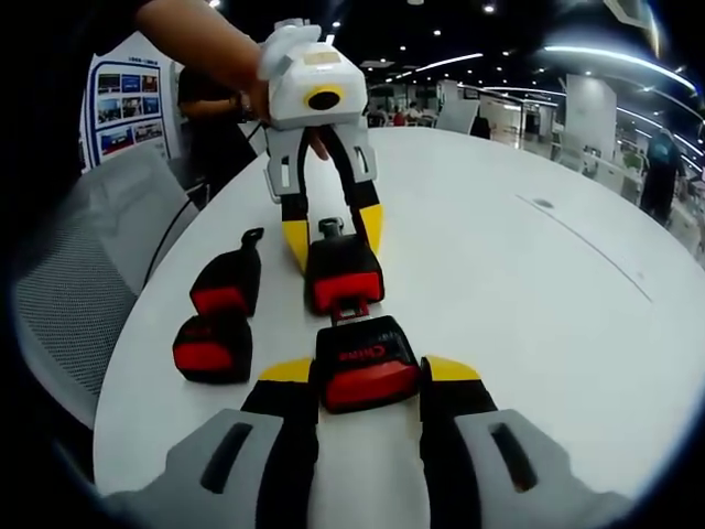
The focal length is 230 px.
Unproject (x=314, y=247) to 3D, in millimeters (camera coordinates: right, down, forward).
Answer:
(-38, -11, 194)

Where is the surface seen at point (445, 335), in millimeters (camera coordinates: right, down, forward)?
(60, 52, 148)

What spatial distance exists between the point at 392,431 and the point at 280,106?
0.703ft

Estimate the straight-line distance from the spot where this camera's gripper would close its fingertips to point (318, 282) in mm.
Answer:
64

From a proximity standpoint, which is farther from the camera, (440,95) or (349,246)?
(440,95)

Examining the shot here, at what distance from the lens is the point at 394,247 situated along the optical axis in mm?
243

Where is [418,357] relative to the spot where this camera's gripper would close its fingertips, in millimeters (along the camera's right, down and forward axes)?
(33, 0, 11)

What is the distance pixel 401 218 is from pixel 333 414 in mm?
247

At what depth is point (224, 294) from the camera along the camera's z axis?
0.487ft

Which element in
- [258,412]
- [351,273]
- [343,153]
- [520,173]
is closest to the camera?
[258,412]

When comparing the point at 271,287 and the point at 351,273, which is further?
the point at 271,287

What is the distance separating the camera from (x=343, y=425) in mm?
103

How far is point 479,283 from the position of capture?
0.19 m

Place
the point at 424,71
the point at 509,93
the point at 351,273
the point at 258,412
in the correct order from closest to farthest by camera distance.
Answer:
the point at 258,412 → the point at 351,273 → the point at 509,93 → the point at 424,71

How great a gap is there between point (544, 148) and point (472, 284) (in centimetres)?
568.9

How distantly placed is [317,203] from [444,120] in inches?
65.25

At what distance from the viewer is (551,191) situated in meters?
0.40

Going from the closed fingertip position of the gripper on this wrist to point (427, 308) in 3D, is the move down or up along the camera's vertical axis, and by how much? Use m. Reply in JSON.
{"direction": "up", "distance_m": 0.026}

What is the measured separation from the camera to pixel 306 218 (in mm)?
190

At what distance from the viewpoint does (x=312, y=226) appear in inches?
11.70

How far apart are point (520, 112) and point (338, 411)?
6622mm

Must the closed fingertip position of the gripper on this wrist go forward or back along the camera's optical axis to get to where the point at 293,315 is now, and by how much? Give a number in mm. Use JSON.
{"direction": "forward", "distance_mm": 49}

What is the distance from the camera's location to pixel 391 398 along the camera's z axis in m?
0.10

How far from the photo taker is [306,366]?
0.10m

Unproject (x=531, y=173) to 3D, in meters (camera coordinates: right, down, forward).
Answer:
(0.494, -0.250, 0.500)

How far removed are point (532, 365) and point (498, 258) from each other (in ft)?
0.42

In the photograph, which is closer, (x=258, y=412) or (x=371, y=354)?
(x=258, y=412)
